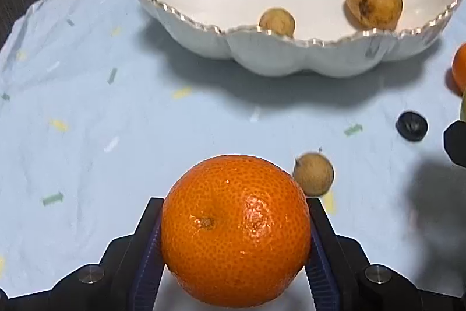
Question: How wide do my fingers need to spread to hold the large round orange mandarin near <236, 236>?
Answer: Edge to edge, the large round orange mandarin near <236, 236> spans 0.041 m.

Question: From the camera, how far is the large round orange mandarin near <236, 236>?
Answer: Measured from the camera, the large round orange mandarin near <236, 236> is 0.087 m away.

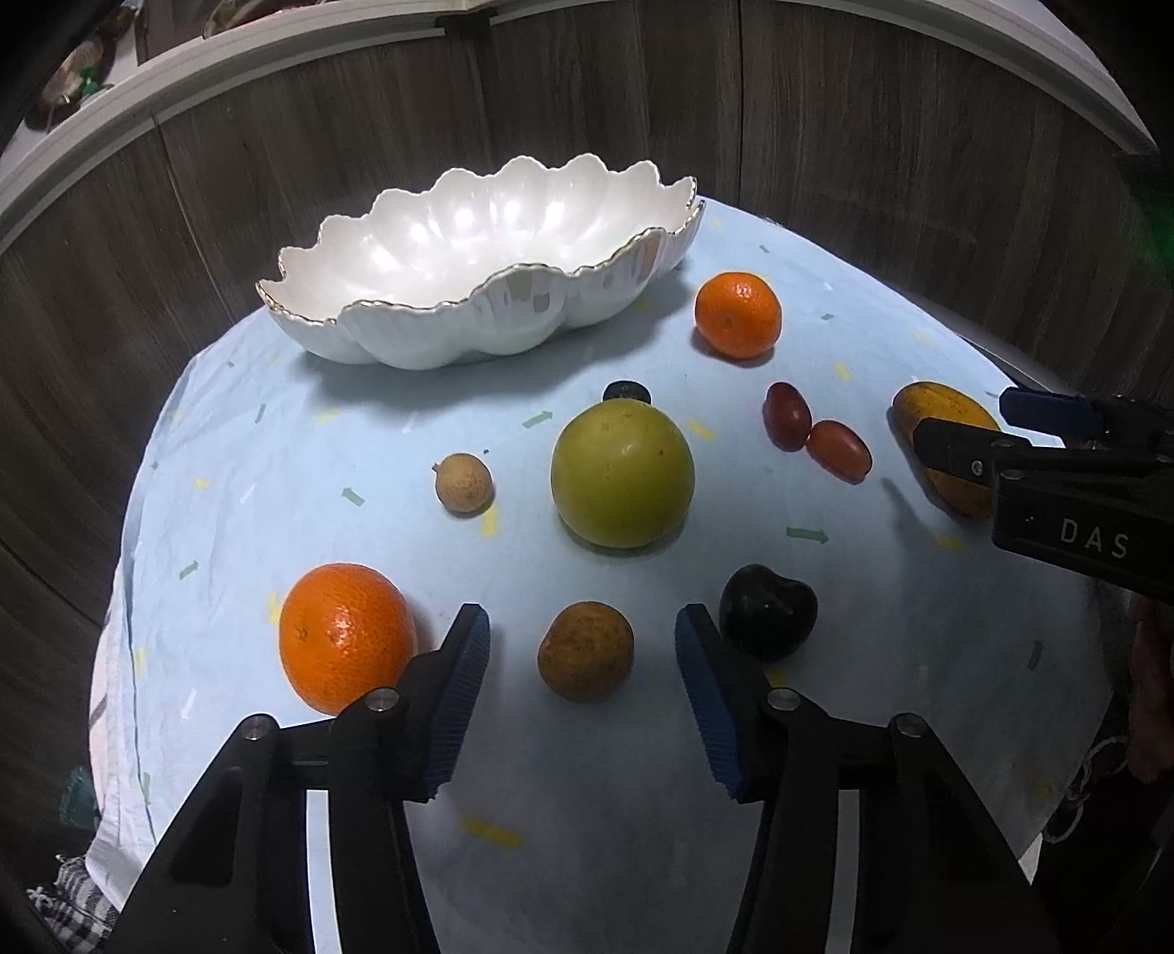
Question: How wide do my fingers need to spread to hold the green apple?
Answer: Edge to edge, the green apple spans 0.044 m.

Question: From the camera, how far is the green apple?
Answer: Measured from the camera, the green apple is 0.127 m away.

